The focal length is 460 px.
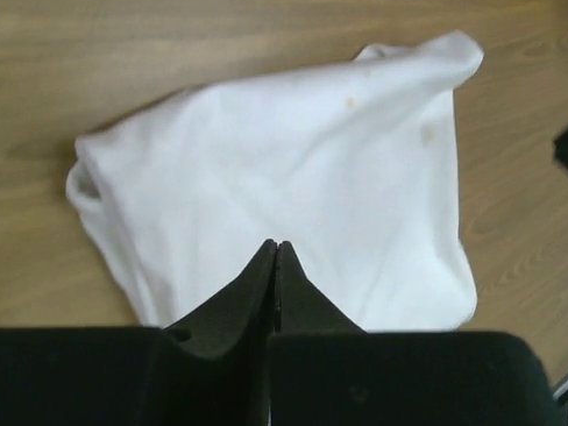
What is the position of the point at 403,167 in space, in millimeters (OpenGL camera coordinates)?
(78, 30, -296)

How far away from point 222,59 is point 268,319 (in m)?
0.186

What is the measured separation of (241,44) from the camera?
247 mm

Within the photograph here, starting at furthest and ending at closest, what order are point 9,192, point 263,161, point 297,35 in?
point 297,35
point 263,161
point 9,192

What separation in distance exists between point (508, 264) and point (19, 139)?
0.424 meters

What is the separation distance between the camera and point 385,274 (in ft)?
1.004

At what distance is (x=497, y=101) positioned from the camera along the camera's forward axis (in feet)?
1.273

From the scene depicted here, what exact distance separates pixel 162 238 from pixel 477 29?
304 mm

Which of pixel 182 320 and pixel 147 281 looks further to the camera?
pixel 147 281

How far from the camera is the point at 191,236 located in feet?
0.721

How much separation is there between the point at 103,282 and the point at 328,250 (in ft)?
0.409

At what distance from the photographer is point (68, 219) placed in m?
0.215

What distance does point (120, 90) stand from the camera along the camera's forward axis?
0.217m

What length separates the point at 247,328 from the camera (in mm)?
79

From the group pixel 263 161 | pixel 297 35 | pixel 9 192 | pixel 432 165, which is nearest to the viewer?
pixel 9 192

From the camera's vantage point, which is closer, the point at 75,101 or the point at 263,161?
the point at 75,101

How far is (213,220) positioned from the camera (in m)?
0.230

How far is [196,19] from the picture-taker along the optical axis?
23.0 centimetres

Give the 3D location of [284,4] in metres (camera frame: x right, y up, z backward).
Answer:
(0.000, 0.120, -0.256)

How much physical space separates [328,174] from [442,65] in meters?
0.097

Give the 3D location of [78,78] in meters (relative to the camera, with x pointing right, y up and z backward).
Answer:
(-0.093, 0.061, -0.206)

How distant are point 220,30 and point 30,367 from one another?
9.14 inches
